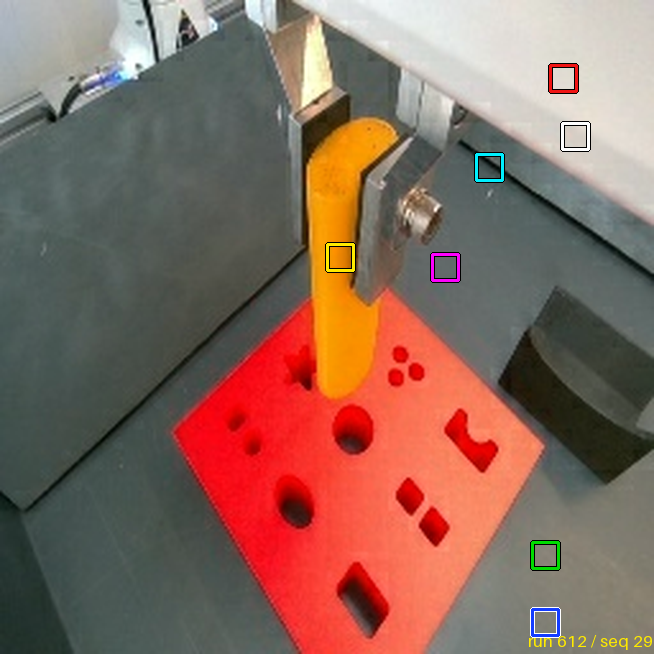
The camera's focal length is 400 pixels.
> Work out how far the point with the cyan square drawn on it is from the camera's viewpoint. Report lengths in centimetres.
58.3 centimetres
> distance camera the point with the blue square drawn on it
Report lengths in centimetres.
32.6 centimetres
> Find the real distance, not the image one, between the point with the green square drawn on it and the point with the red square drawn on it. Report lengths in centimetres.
37.5 centimetres
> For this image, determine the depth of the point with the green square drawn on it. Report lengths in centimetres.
34.8 centimetres
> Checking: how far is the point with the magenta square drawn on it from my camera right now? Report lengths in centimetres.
49.8 centimetres
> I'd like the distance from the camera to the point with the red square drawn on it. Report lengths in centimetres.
6.1 centimetres
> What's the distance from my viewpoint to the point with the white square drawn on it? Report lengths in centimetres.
6.2 centimetres
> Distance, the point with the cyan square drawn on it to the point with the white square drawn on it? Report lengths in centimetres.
58.3 centimetres
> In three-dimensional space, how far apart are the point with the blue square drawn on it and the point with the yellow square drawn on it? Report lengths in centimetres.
32.9 centimetres
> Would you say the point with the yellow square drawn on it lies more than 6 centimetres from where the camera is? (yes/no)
Yes
